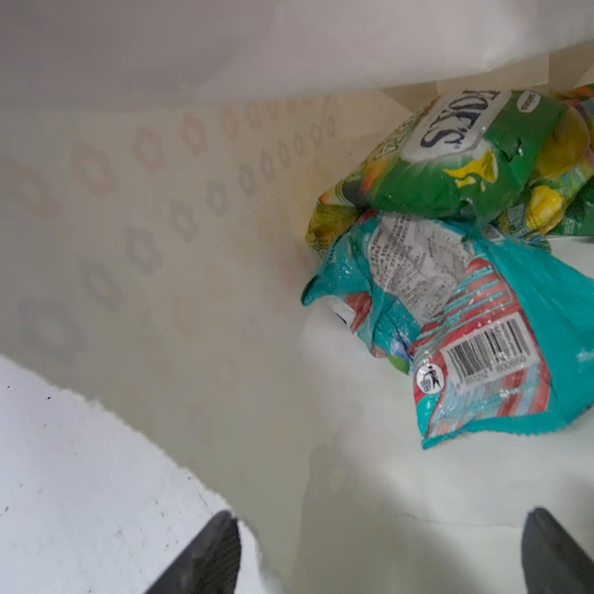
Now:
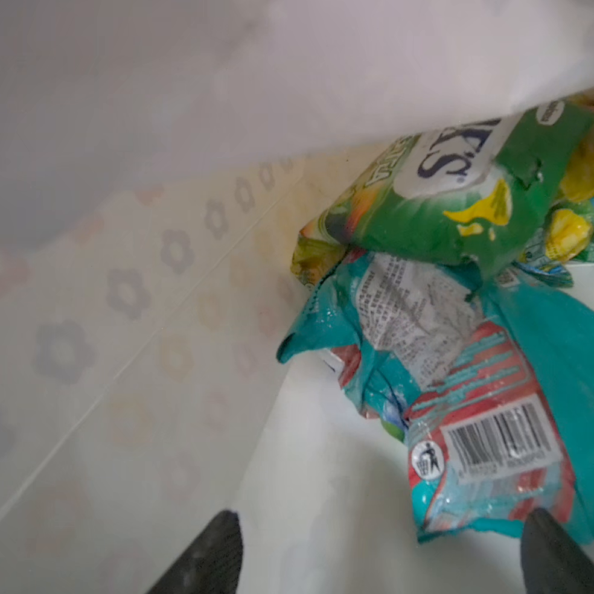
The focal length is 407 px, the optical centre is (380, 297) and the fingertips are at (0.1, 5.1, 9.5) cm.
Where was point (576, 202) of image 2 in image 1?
[550, 179]
